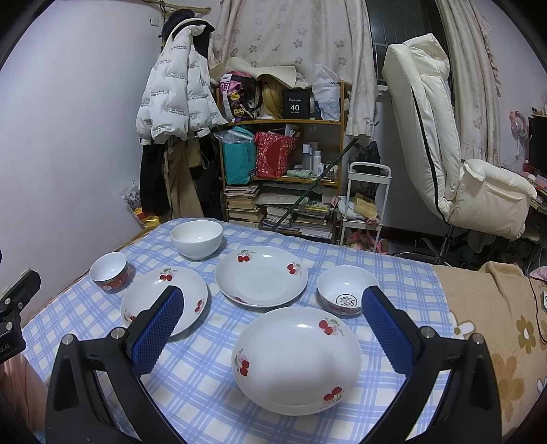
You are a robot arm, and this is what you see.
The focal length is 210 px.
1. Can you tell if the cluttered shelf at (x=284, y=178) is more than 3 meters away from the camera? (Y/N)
N
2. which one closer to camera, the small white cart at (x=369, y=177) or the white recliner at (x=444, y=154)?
white recliner
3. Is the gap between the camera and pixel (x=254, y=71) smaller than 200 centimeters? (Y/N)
Y
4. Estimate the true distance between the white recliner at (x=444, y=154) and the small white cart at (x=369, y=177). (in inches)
14.2
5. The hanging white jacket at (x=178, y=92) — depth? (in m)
0.789
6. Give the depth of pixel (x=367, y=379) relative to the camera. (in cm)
22.6
